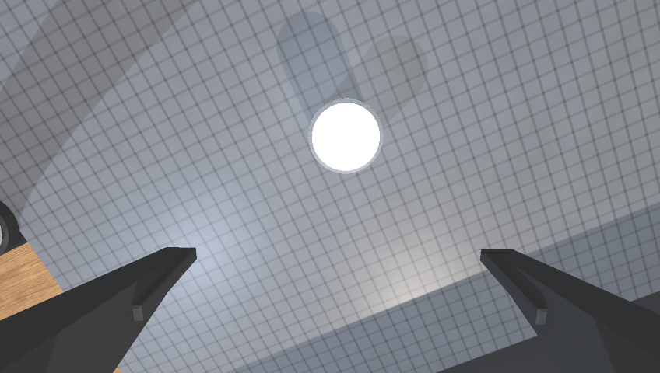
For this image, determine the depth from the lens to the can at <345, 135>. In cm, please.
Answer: 35.0 cm
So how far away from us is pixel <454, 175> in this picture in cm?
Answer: 47.1 cm
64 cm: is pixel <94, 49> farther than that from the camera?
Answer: No
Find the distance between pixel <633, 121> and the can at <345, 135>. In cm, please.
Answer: 38.2 cm
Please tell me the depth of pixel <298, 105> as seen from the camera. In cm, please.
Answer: 45.0 cm
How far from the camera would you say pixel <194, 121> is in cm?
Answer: 45.6 cm
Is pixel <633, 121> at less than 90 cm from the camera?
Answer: Yes
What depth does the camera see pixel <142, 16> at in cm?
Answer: 42.6 cm
